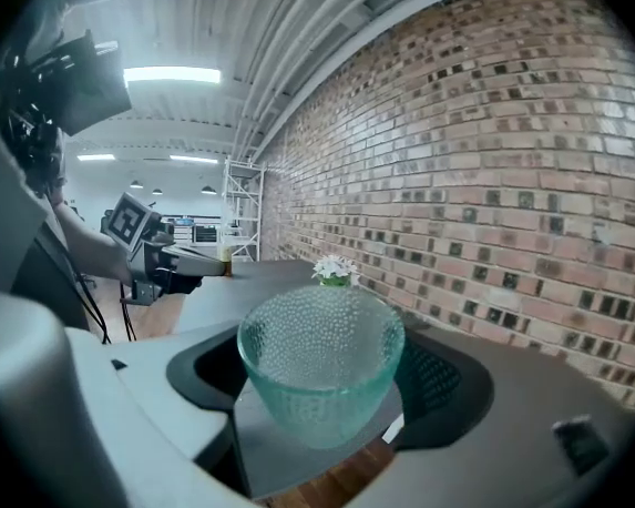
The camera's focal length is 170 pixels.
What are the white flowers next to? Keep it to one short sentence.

The white flowers are next to the brick wall, just behind the glass bowl.

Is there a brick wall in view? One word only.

Yes

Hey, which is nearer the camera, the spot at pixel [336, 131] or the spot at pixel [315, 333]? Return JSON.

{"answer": "spot at pixel [315, 333]"}

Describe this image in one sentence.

A wide-angle gripper camera view shows a textured greenish glass bowl close up, with a table, white flowers, a brick wall and a person wearing equipment on the left.

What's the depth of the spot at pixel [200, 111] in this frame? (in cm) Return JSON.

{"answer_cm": 199.4}

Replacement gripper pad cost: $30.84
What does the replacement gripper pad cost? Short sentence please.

The replacement gripper pad costs $30.84.

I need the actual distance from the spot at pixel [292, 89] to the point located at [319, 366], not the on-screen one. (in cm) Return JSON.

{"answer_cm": 281.6}

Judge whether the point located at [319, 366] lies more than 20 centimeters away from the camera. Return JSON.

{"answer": false}

